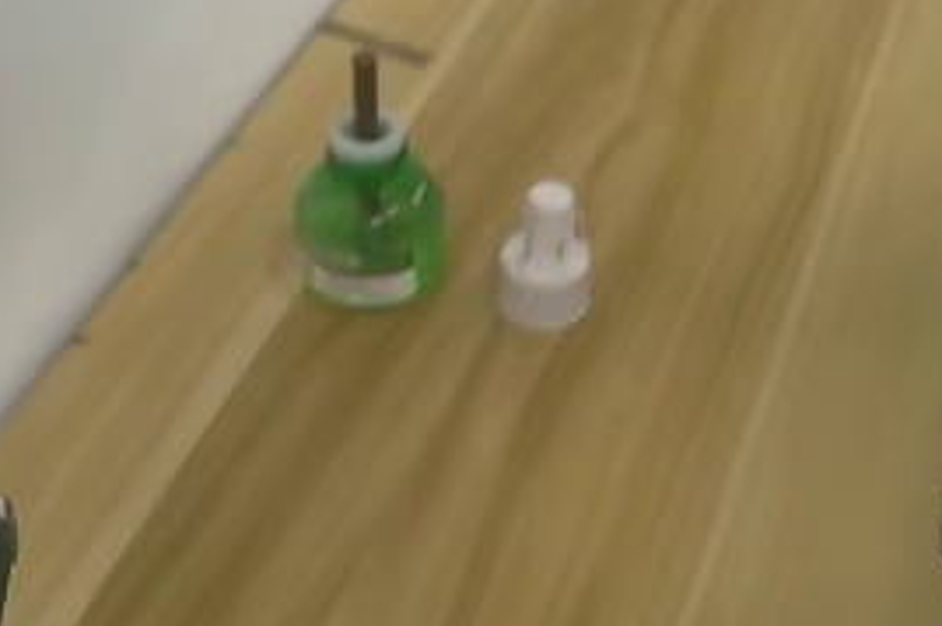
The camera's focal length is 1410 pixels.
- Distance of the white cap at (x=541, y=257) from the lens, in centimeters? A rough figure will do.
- 41 centimeters, roughly.
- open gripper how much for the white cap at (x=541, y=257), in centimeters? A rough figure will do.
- Close to 3 centimeters.
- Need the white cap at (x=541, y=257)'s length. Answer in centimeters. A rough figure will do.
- around 4 centimeters
